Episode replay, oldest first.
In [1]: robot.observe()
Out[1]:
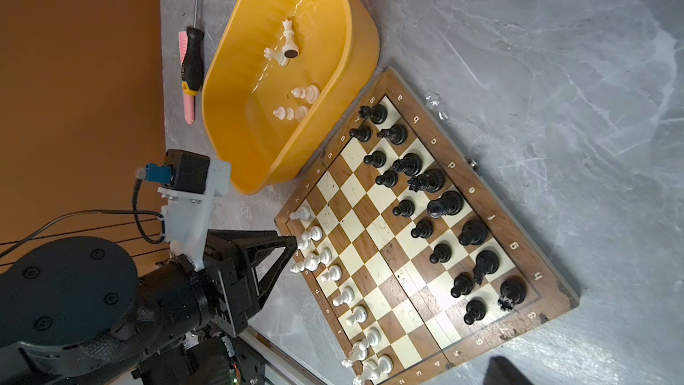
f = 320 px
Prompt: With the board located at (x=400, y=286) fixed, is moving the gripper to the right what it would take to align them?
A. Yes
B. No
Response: A.

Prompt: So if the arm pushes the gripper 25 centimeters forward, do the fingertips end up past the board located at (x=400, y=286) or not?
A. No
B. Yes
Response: B.

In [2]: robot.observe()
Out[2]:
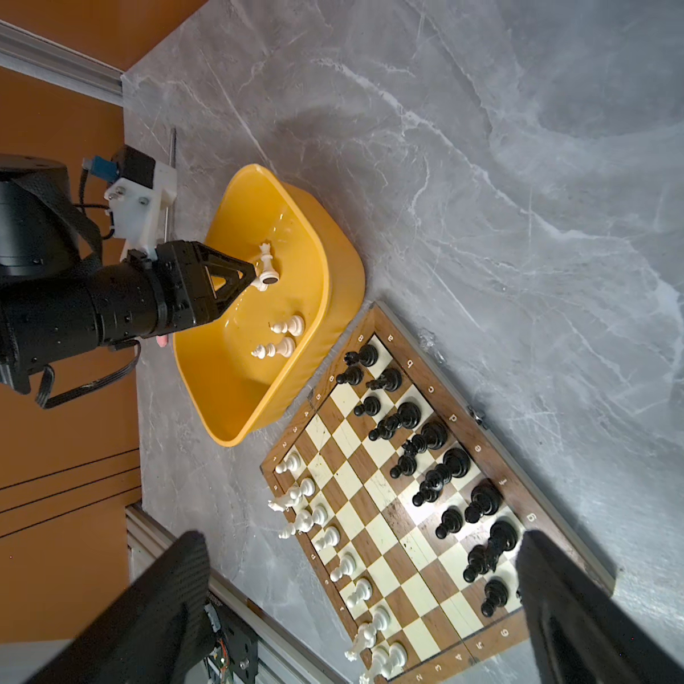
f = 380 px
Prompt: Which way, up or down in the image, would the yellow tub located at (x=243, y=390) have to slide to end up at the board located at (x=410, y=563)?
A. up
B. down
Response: B.

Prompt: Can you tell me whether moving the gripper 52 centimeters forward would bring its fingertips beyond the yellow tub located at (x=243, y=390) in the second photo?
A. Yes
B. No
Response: A.

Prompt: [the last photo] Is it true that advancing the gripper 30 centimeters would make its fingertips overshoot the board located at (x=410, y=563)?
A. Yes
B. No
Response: A.

